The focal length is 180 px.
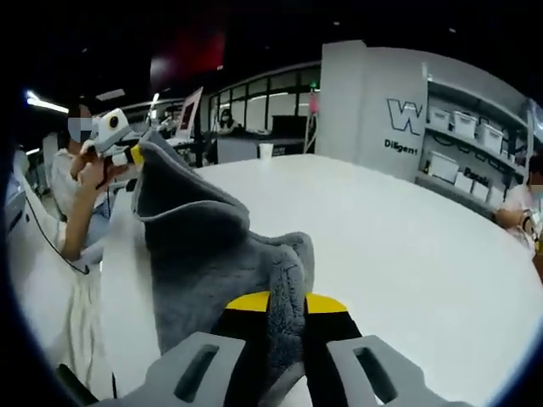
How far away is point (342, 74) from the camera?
80.34 inches

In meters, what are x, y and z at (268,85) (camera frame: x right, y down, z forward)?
(-0.377, -3.341, 3.869)

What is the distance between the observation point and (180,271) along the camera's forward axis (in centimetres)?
19.1

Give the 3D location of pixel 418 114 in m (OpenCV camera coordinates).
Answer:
(1.870, -1.348, 1.660)

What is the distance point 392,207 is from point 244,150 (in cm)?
228.0

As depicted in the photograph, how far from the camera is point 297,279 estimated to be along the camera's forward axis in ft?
0.332

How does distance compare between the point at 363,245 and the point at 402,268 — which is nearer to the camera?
the point at 402,268

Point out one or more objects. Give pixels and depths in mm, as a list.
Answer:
- white table (399, 246): 296 mm

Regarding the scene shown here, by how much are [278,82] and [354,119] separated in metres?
2.617

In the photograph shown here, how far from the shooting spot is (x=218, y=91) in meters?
4.962

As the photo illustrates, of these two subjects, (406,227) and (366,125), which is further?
(366,125)

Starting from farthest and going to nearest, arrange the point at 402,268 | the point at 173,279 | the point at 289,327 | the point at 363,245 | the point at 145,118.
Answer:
1. the point at 145,118
2. the point at 363,245
3. the point at 402,268
4. the point at 173,279
5. the point at 289,327

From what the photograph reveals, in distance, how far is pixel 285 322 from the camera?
3.06 inches

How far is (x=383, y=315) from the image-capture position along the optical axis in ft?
0.549

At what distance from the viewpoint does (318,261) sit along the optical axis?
26.0cm

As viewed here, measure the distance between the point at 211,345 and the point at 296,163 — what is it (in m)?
0.903

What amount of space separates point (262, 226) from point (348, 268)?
174mm

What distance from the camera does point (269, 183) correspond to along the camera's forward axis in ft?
1.873
